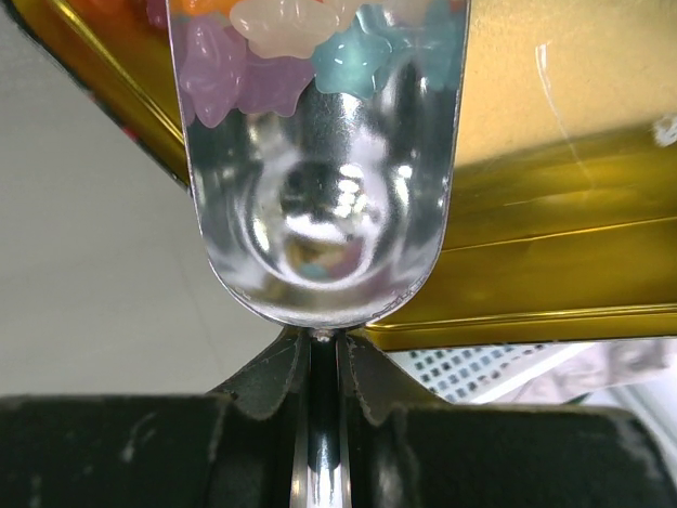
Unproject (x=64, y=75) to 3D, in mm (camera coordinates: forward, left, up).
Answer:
(153, 100, 65)

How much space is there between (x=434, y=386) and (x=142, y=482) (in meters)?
0.361

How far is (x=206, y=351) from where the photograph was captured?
32.6cm

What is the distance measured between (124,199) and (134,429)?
0.193 m

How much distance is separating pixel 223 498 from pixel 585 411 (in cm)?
3.7

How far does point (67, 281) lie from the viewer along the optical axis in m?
0.224

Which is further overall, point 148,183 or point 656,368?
point 656,368

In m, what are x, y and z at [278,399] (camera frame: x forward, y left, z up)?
(0.073, 0.010, -0.025)

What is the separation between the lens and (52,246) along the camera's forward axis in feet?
0.670

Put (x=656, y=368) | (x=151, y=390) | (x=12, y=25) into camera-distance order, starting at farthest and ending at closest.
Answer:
(x=656, y=368) > (x=151, y=390) > (x=12, y=25)

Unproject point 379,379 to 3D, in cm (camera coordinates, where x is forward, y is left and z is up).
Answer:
(8.4, -0.8, -2.5)

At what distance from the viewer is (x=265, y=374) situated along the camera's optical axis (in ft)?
0.285

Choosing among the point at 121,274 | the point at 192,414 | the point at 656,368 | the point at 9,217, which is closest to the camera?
the point at 192,414

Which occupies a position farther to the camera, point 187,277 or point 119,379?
point 119,379

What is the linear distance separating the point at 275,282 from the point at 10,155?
138 mm

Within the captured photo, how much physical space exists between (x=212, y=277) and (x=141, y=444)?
0.242 metres

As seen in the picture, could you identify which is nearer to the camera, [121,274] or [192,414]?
[192,414]

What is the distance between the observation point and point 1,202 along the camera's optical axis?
7.02 inches

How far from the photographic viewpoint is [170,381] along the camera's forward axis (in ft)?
1.116

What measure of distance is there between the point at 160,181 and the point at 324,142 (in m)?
0.133

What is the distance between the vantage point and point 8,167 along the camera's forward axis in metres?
0.169

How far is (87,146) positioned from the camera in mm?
175

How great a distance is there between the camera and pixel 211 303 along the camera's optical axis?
28.5 cm
